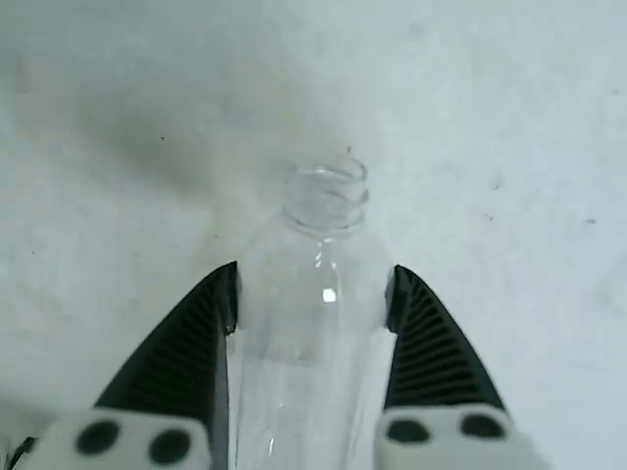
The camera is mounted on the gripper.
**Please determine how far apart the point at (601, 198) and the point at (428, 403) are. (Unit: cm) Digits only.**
9.1

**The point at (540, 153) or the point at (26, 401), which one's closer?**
point at (540, 153)

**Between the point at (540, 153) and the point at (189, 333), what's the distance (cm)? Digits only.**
10.9

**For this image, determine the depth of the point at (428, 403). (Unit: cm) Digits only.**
8.7

